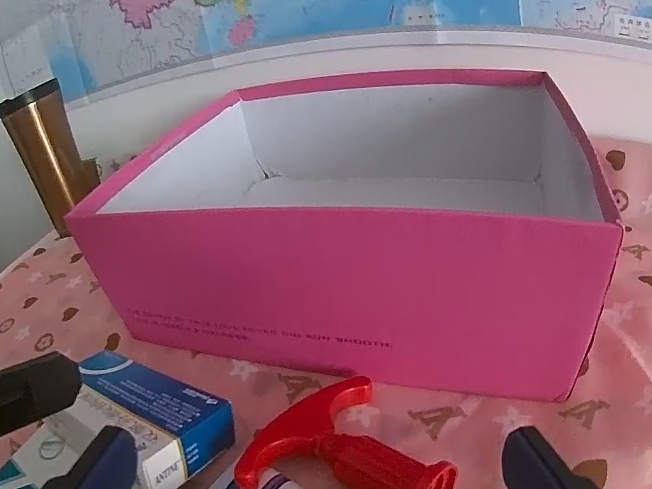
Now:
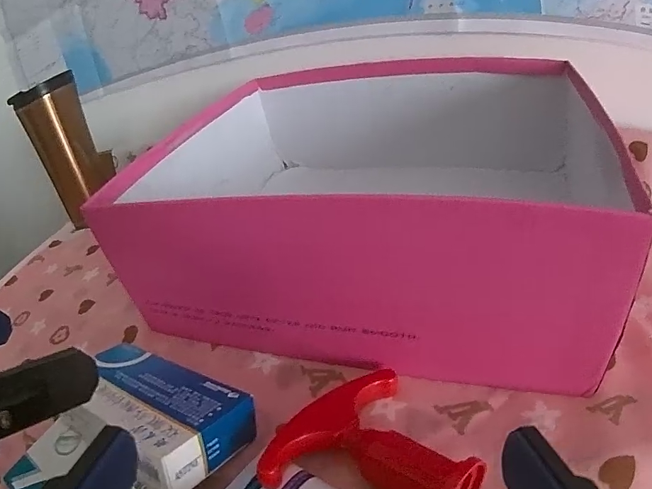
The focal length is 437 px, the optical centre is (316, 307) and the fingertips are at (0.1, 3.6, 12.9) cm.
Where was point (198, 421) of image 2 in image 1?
[177, 426]
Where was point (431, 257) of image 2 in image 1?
[402, 268]
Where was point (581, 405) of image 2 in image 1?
[553, 410]
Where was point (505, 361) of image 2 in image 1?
[478, 369]
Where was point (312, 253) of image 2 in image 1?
[287, 264]
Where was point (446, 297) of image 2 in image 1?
[417, 306]
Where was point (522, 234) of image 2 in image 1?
[490, 246]
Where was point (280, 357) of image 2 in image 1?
[257, 364]
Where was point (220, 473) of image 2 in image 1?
[200, 477]
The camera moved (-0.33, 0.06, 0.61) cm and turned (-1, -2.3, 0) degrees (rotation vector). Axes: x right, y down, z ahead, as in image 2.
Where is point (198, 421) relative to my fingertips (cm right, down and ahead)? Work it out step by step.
Match in image 1: (177, 426)
Lens distortion: small
Corrected for the turn = (177, 426) rotated by (1, 2.3, 0) degrees = (197, 416)
Parallax in y = 416 - 421 = -5 px, too small to triangulate
Estimated depth ≈ 18.5 cm
Right of the camera ≈ -5.3 cm
Down from the camera ≈ 5.0 cm
From the fingertips = (right, down, depth) - fingertips = (-5.3, 5.0, 18.5) - (0.1, 3.6, 12.9) = (-5.4, 1.4, 5.6) cm
Is that point where the fingertips would close? no
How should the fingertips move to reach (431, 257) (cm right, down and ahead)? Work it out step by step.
Match in image 1: (402, 268)
Lens distortion: too large to triangulate
Estimated depth ≈ 16.6 cm
Right of the camera ≈ 4.5 cm
Down from the camera ≈ -2.0 cm
From the fingertips = (right, down, depth) - fingertips = (4.5, -2.0, 16.6) - (0.1, 3.6, 12.9) = (4.4, -5.6, 3.7) cm
Is that point where the fingertips would close? no
